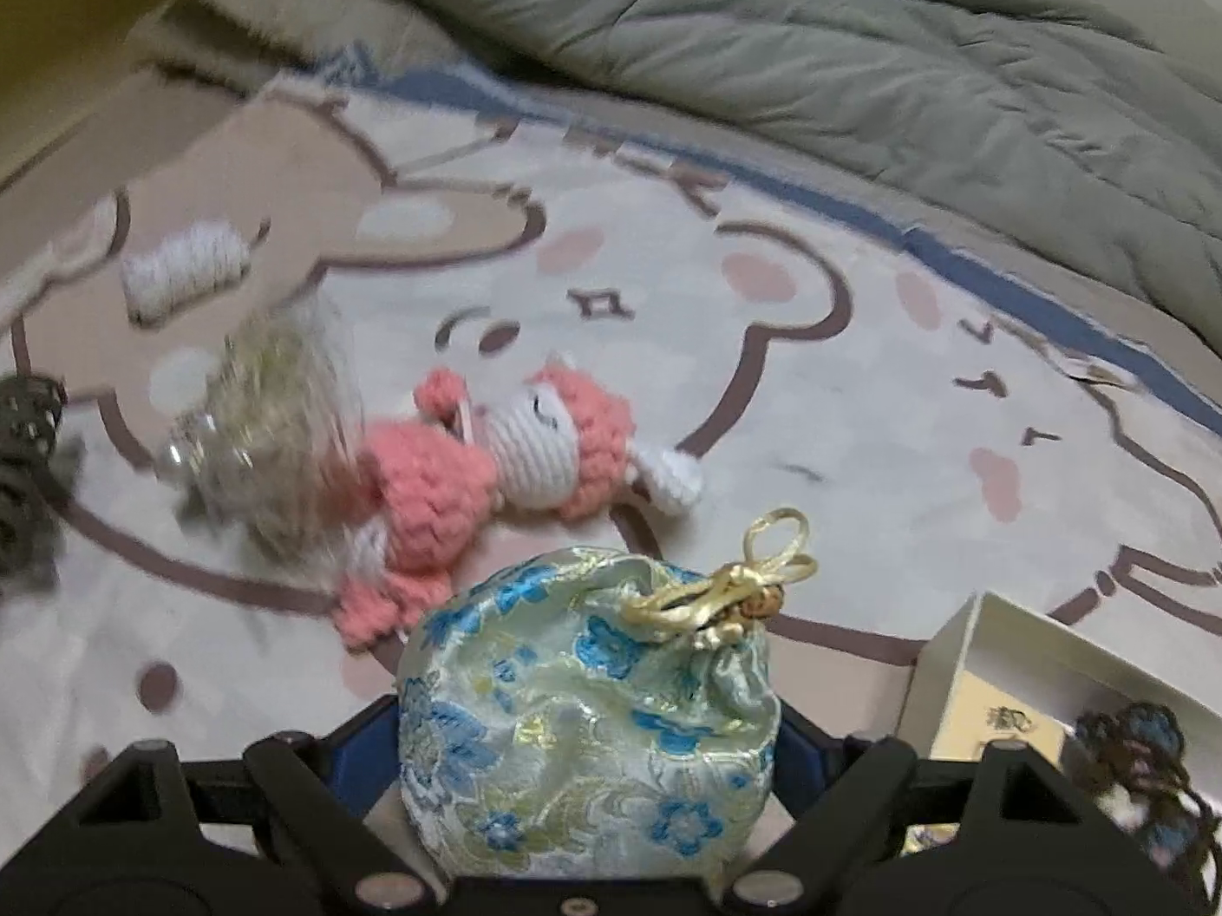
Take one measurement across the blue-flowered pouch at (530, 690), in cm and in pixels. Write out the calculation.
Actual size: about 7.2 cm
Edge pixels: (396, 686), (777, 698)
Apparent size = sqrt((777 - 396)^2 + (698 - 686)^2) = 381 px
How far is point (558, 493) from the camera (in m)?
0.225
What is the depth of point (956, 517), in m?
0.258
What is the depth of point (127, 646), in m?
0.206
